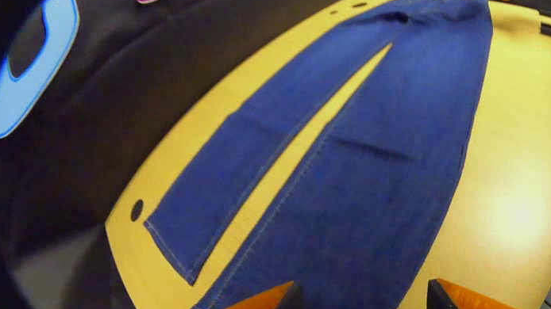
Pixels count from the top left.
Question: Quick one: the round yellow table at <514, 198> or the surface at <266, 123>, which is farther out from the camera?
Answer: the surface at <266, 123>

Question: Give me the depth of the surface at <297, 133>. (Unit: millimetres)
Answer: 336 mm

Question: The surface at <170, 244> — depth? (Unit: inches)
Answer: 12.8 in

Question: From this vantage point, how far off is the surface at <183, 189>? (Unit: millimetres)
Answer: 388 mm

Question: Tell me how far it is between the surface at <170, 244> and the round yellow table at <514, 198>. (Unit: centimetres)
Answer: 41.9 cm

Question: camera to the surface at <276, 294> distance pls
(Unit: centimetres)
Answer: 12.4 cm

